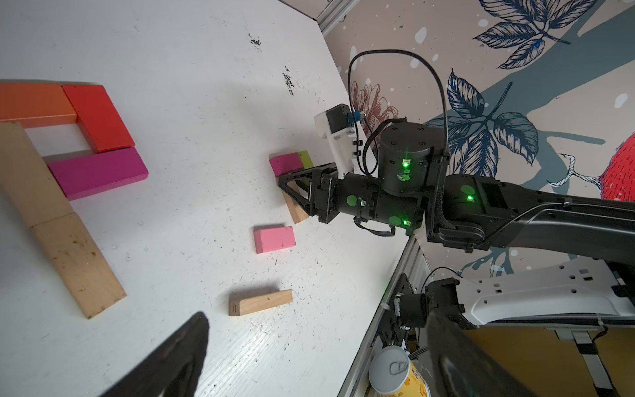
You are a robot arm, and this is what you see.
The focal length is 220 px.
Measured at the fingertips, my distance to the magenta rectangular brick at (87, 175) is 22.5 cm.
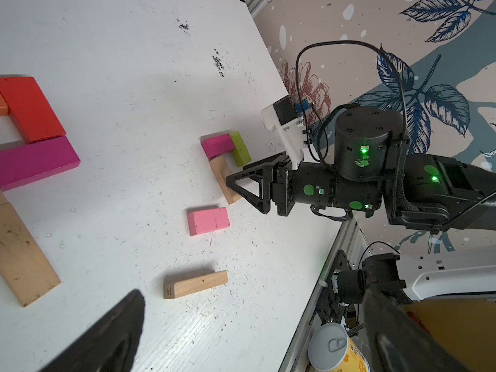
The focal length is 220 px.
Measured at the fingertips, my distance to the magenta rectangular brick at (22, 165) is 23.1 cm.
